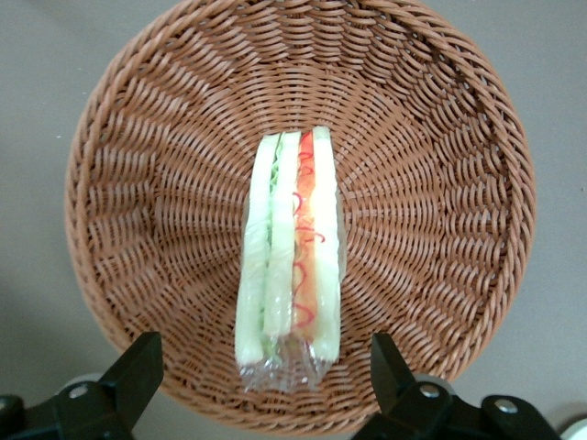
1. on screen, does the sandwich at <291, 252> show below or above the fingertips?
above
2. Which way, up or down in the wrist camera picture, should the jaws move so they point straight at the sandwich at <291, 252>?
up
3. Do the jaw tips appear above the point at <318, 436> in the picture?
yes
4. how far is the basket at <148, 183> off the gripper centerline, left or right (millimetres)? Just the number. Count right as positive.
-95
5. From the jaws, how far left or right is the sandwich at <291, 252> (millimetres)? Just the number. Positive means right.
+10
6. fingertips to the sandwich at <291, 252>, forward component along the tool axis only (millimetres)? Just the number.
23
